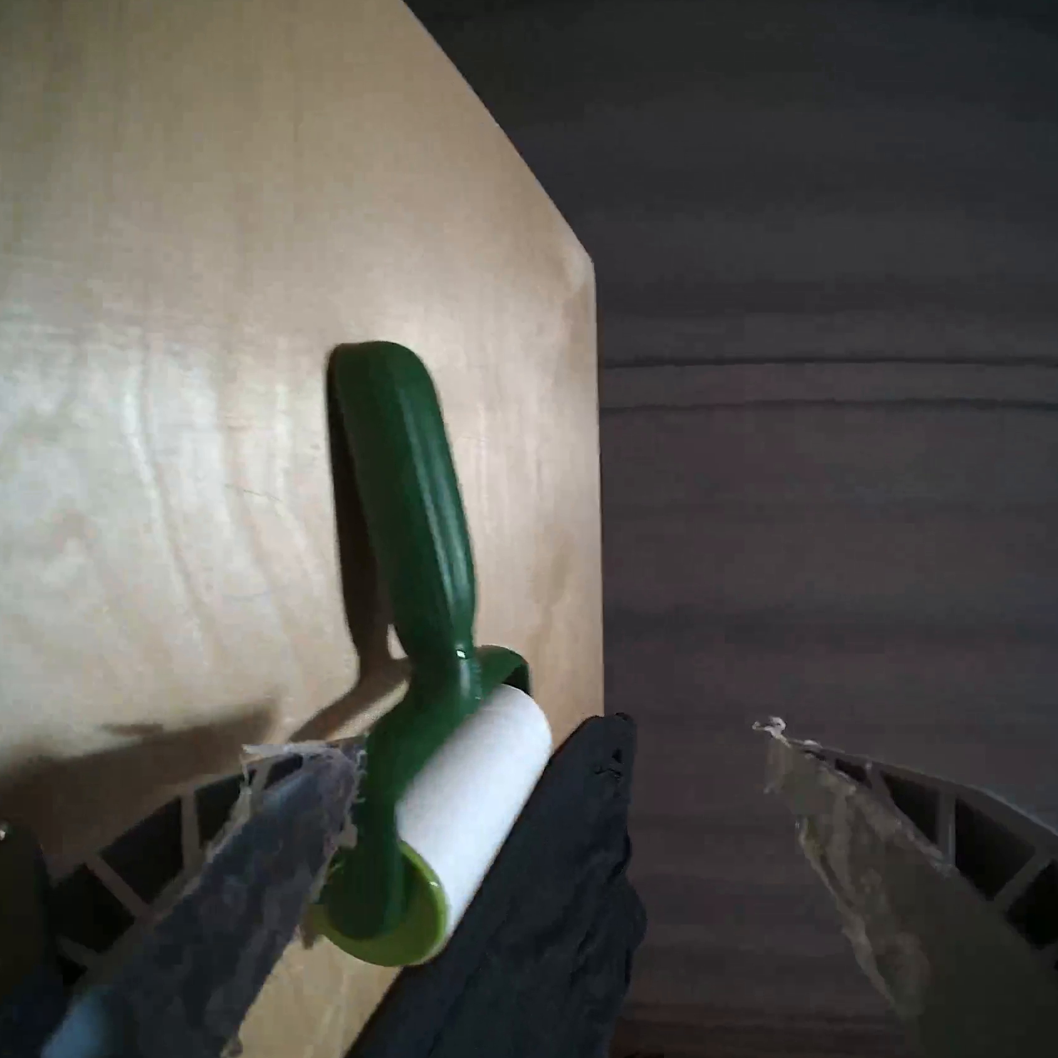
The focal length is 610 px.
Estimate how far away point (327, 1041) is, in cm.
15.6
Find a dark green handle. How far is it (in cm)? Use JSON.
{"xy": [379, 387], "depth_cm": 16.0}
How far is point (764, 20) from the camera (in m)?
0.946
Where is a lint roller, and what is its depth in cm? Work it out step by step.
Position in the image: (457, 754)
Endpoints: (429, 957), (443, 422)
Size in the image = √((443 − 429)² + (957 − 422)²) = 535 px
True size ≈ 14.4 cm
Depth = focal length × true size ÷ size in the image = 610 × 14.4 ÷ 535 = 16.4 cm
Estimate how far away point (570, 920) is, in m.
0.417
